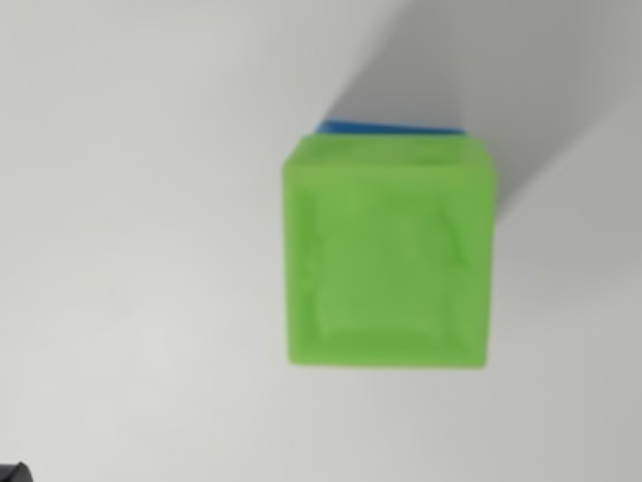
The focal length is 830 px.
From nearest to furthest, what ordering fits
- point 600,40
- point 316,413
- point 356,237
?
1. point 356,237
2. point 600,40
3. point 316,413

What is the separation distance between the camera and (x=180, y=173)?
1.041 feet

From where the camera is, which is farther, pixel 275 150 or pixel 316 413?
pixel 316 413

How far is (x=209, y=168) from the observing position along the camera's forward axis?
0.316 meters

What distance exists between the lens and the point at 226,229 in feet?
1.054

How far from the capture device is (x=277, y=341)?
33.1 cm

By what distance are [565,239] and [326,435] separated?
12.4cm

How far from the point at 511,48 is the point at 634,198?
7.2 centimetres

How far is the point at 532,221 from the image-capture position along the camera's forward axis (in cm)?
31.0

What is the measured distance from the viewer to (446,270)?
0.214 metres

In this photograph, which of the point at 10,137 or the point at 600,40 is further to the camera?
the point at 10,137

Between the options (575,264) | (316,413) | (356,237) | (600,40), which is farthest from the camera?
(316,413)

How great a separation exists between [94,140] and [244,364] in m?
0.102

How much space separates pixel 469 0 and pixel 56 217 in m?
0.173

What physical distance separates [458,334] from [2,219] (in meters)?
0.194

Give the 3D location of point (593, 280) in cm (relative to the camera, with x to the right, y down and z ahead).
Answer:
(10.5, 1.5, 31.3)

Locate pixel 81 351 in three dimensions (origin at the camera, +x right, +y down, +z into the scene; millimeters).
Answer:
(-95, 44, 340)

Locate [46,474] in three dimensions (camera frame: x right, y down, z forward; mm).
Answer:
(-114, 98, 356)

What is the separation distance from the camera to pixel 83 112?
0.315 metres

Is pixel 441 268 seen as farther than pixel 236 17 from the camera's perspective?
No

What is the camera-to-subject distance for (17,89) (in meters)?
0.315

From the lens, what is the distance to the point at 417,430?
0.336 meters
